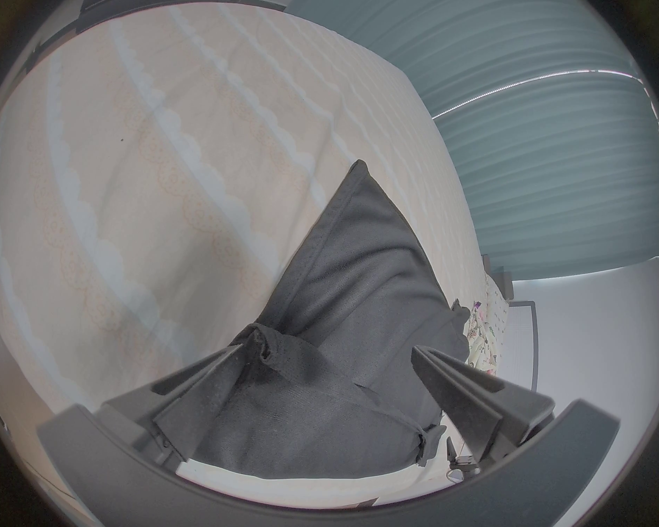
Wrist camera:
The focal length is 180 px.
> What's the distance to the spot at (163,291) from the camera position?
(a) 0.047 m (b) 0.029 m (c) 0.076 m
c
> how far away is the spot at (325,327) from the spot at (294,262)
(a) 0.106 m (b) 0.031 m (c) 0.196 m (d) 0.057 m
d
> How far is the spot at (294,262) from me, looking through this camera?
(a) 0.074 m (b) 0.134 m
b
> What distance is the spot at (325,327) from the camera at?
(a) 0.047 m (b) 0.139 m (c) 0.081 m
b
